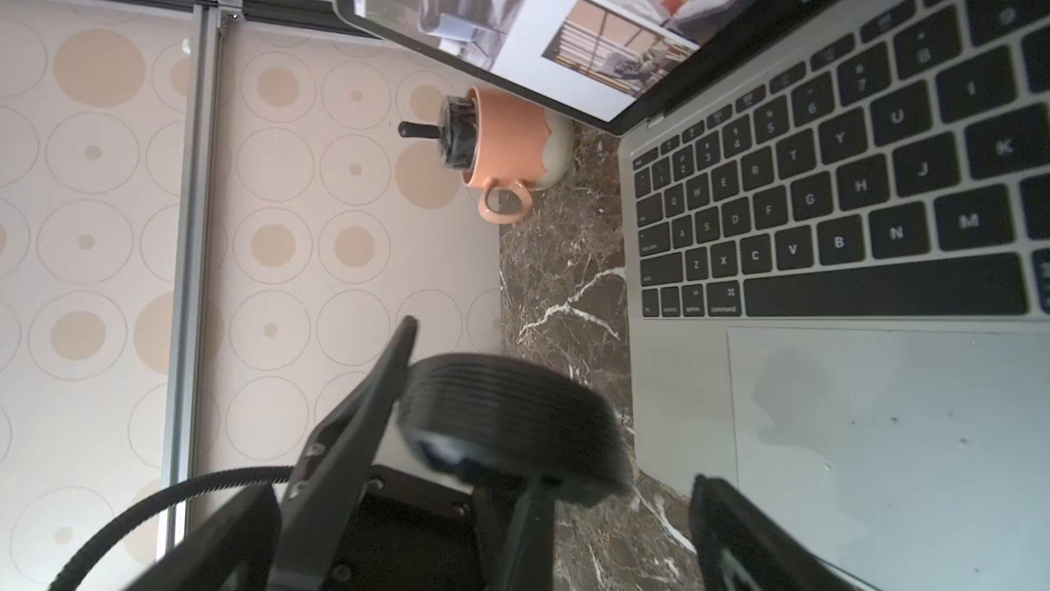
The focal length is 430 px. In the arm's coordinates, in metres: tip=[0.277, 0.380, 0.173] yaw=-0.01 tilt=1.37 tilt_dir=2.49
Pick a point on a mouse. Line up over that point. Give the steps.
Mouse: at (512, 429)
Spot straight below the gripper: (963, 461)
Offset right in the image ≈ 0.006 m, after correcting for the viewing angle (in raw pixels, the point is left of the landing spot)
Offset up in the image ≈ 0.016 m
Image right, in the arm's axes = (cos(yaw), sin(yaw)) = (cos(-0.01), sin(-0.01)) = (1.000, -0.010)
Image up, in the arm's axes = (-sin(yaw), cos(yaw)) = (0.010, 1.000)
Move = offset right × image right + offset up × image up = 0.006 × (1.000, -0.010) + 0.016 × (0.010, 1.000) = (0.006, 0.016) m
New position = tip + move = (0.277, 0.380) + (0.006, 0.016) = (0.283, 0.396) m
Distance to move = √(0.006² + 0.016²) = 0.017 m
Lined up before moving (within 0.02 m)? 0.017 < 0.02, so yes
